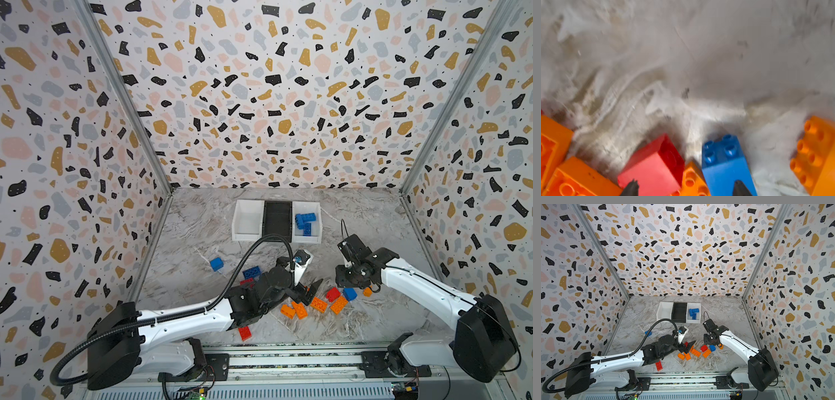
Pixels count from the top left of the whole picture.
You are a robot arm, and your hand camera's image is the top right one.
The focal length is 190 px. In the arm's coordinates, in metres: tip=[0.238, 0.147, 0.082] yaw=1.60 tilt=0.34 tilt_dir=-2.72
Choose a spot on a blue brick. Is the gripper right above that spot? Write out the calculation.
Blue brick: pixel (723, 167)
Going straight down, the gripper lands at: (694, 133)
Offset right in the image ≈ 0.023 m
Offset up in the image ≈ -0.011 m
Image right, in the arm's axes = (cos(yaw), sin(yaw)) = (cos(1.60), sin(1.60)) = (-0.029, 1.000)
Image up, in the arm's axes = (-sin(yaw), cos(yaw)) = (-1.000, -0.029)
Move = offset right × image right + offset up × image up = 0.023 × (-0.029, 1.000) + (-0.011) × (-1.000, -0.029) = (0.010, 0.023) m
New position = tip + move = (0.238, 0.147) + (0.010, 0.023) = (0.248, 0.170) m
Length of the move = √(0.010² + 0.023²) = 0.025 m
Lined up (within 0.02 m)? 0.025 ≥ 0.02, so no
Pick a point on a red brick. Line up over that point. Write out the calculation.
Red brick: pixel (654, 171)
Going straight down, the gripper lands at: (694, 133)
Offset right in the image ≈ -0.027 m
Offset up in the image ≈ -0.016 m
Image right, in the arm's axes = (cos(yaw), sin(yaw)) = (cos(1.60), sin(1.60)) = (-0.029, 1.000)
Image up, in the arm's axes = (-sin(yaw), cos(yaw)) = (-1.000, -0.029)
Move = offset right × image right + offset up × image up = -0.027 × (-0.029, 1.000) + (-0.016) × (-1.000, -0.029) = (0.017, -0.027) m
New position = tip + move = (0.238, 0.147) + (0.017, -0.027) = (0.255, 0.120) m
Length of the move = √(0.017² + (-0.027)²) = 0.032 m
Lined up before moving (within 0.02 m)? 0.032 ≥ 0.02, so no
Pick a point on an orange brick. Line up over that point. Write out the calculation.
Orange brick: pixel (827, 159)
Going straight down, the gripper lands at: (694, 133)
Offset right in the image ≈ 0.090 m
Offset up in the image ≈ -0.001 m
Image right, in the arm's axes = (cos(yaw), sin(yaw)) = (cos(1.60), sin(1.60)) = (-0.029, 1.000)
Image up, in the arm's axes = (-sin(yaw), cos(yaw)) = (-1.000, -0.029)
Move = offset right × image right + offset up × image up = 0.090 × (-0.029, 1.000) + (-0.001) × (-1.000, -0.029) = (-0.002, 0.090) m
New position = tip + move = (0.238, 0.147) + (-0.002, 0.090) = (0.236, 0.237) m
Length of the move = √((-0.002)² + 0.090²) = 0.090 m
Lined up before moving (within 0.02 m)? 0.090 ≥ 0.02, so no
